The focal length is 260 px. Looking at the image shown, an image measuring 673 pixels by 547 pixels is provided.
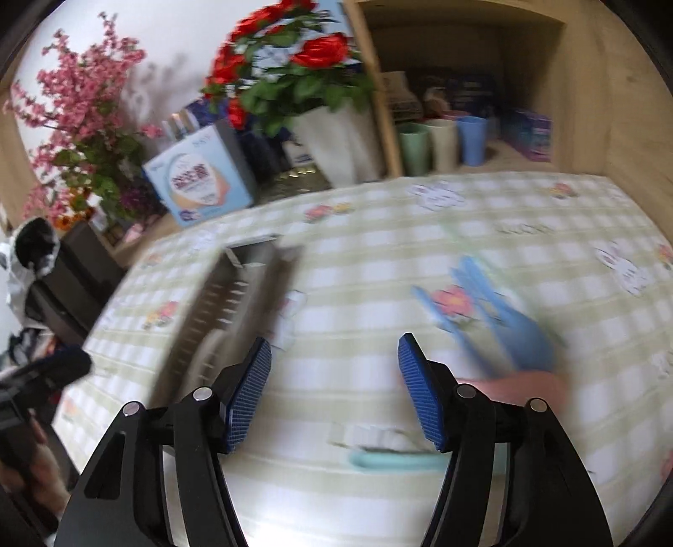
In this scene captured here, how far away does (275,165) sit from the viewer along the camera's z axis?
2.234 feet

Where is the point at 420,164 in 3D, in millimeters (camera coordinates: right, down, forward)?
(172, -224, 452)

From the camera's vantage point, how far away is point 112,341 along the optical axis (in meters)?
0.355

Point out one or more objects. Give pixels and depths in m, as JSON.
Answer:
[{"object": "loose blue utensils", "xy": [505, 320], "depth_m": 0.193}]

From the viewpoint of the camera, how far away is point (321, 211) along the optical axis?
432 millimetres

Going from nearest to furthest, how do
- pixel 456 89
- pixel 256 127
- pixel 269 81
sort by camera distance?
pixel 269 81 < pixel 256 127 < pixel 456 89

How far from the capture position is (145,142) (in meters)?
0.748

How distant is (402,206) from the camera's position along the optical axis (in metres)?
0.375

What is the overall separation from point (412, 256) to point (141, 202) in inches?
41.23

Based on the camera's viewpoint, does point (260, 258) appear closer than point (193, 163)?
Yes

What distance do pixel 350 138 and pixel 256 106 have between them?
17.3 cm

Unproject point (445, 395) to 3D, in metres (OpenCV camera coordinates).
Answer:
(0.037, 0.037, 0.072)

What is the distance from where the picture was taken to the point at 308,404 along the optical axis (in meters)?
0.204

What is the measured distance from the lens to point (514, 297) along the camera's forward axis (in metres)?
0.213

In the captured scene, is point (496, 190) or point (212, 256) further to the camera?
point (212, 256)

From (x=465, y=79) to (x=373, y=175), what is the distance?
0.416m

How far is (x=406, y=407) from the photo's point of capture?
180mm

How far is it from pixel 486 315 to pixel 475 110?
0.628 metres
